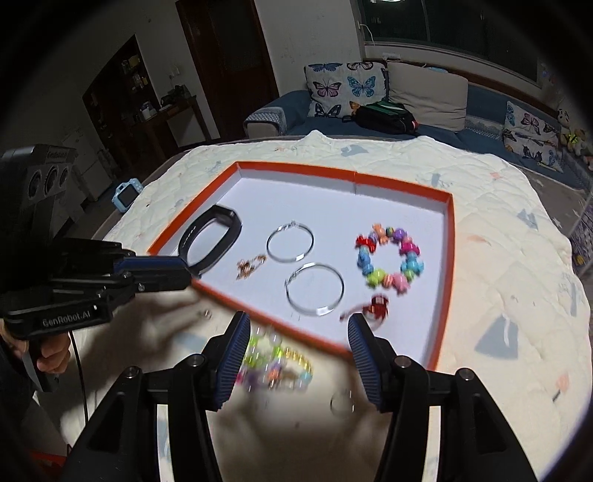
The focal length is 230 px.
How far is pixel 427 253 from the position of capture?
193 millimetres

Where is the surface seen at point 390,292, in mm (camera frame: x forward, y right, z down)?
(178, 77, 30)

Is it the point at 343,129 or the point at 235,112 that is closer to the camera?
the point at 343,129

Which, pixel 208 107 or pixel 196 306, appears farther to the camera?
pixel 208 107

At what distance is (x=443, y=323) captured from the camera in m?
0.129

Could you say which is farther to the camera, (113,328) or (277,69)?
(277,69)

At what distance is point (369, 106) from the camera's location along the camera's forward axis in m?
1.198

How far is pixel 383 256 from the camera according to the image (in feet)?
0.662

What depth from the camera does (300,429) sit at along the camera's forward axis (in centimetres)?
12.4

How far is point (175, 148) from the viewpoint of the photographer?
2.585 meters

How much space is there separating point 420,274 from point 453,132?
61.81 inches

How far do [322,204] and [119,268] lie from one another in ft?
0.717

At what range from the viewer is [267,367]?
155 millimetres

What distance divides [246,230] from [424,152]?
0.978ft

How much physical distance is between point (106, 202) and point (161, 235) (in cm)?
369.1

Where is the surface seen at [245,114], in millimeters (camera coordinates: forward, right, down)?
(2032, -552, -1509)

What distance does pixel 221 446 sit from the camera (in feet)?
0.387

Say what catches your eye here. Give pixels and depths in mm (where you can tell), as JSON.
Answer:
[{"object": "colourful bead bracelet", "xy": [389, 263]}, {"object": "black wristband", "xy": [211, 241]}, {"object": "small metal ring", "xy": [343, 402]}, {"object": "orange-rimmed white tray", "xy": [449, 267], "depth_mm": 160}, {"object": "pastel bead bracelet", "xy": [274, 362]}]
